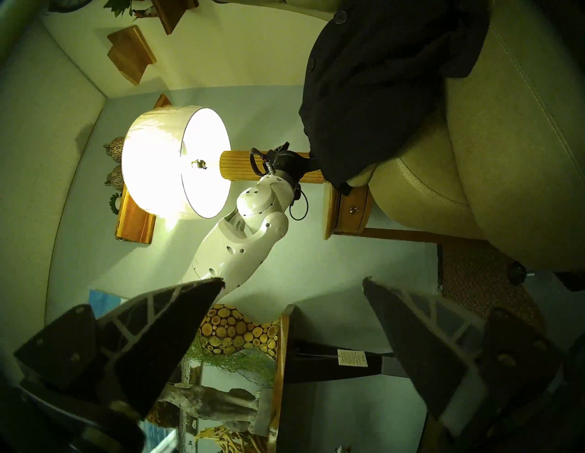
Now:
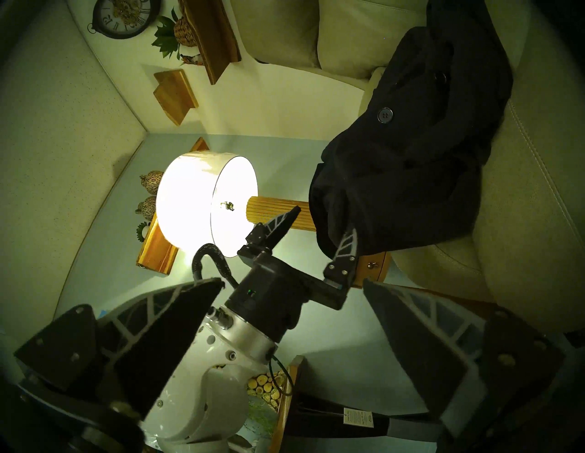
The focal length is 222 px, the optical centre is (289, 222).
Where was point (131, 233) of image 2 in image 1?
[105, 207]
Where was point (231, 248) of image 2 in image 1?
[208, 208]
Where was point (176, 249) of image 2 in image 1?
[154, 217]
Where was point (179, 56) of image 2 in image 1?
[132, 12]
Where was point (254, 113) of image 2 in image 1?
[217, 60]
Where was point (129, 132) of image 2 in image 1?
[87, 101]
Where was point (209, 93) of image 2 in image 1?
[166, 45]
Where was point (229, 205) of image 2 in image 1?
[200, 163]
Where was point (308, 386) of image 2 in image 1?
[301, 332]
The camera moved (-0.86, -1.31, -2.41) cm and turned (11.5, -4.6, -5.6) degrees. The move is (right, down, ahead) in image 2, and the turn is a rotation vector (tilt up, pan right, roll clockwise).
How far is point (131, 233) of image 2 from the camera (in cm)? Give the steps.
Same point in image 1: (105, 207)
Lens distortion: too large to triangulate
Depth ~ 142.6 cm
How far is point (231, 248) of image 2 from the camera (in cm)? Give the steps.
Same point in image 1: (208, 208)
Lens distortion: small
Without the rotation = (208, 208) rotated by (-11.5, 4.6, 5.6) degrees = (227, 246)
Shift in x = 227 - 231 = -4 px, too small to triangulate
Depth ~ 101.1 cm
